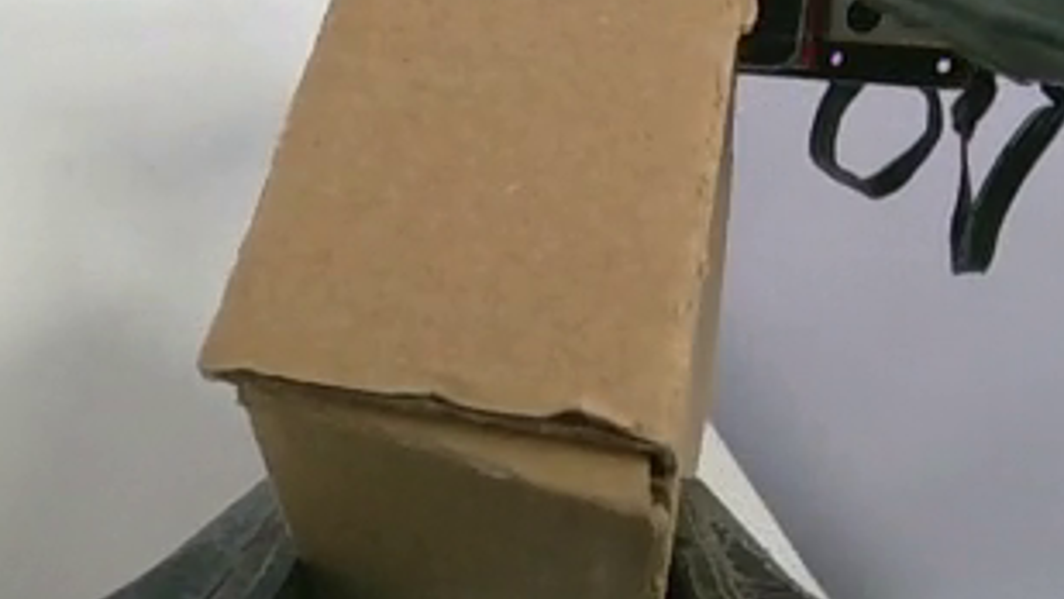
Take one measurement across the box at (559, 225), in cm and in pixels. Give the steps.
Actual span: about 3.1 cm
Endpoints: (273, 171), (716, 255)
Span in the image = sqrt((716 - 273)^2 + (255 - 171)^2) = 451 px
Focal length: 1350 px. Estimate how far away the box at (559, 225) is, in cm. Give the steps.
Depth = focal length * actual span / span in the image = 1350 * 3.1 / 451 = 9.3 cm
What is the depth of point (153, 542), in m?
0.315
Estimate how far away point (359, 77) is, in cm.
9.8
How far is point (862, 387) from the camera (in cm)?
64.6
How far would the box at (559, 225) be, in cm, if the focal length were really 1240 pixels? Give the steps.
Depth = focal length * actual span / span in the image = 1240 * 3.1 / 451 = 8.5 cm
